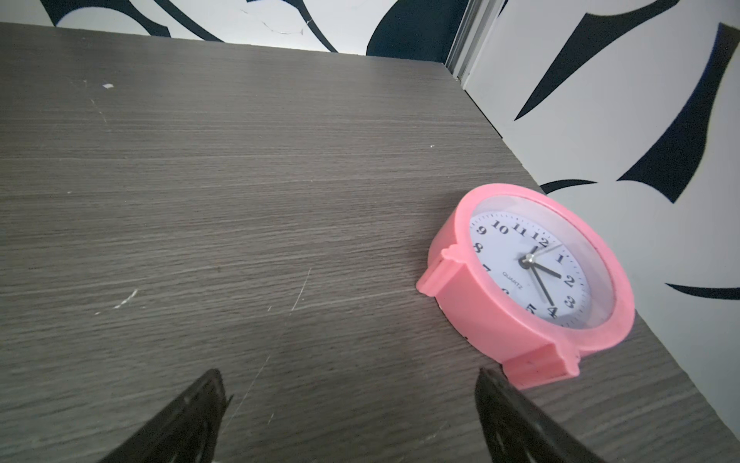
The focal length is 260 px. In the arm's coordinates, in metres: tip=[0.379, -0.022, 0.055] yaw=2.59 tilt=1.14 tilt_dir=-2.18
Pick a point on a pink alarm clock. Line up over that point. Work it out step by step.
Pink alarm clock: at (532, 272)
Spot straight below the gripper: (348, 402)
Gap right in the picture ≈ 0.107 m
Gap up in the picture ≈ 0.061 m
Picture right, in the arm's axes = (cos(yaw), sin(yaw)) = (cos(2.59), sin(2.59)) = (-0.852, 0.524)
Picture up, in the arm's axes = (-sin(yaw), cos(yaw)) = (-0.524, -0.852)
Move = gap right × picture right + gap up × picture up = 0.107 × (-0.852, 0.524) + 0.061 × (-0.524, -0.852) = (-0.123, 0.004) m
Goal = tip + move = (0.379, -0.022) + (-0.123, 0.004) = (0.256, -0.018) m
Distance to move = √((-0.123)² + 0.004²) = 0.123 m
Lined up before moving (within 0.02 m)? 0.123 ≥ 0.02, so no
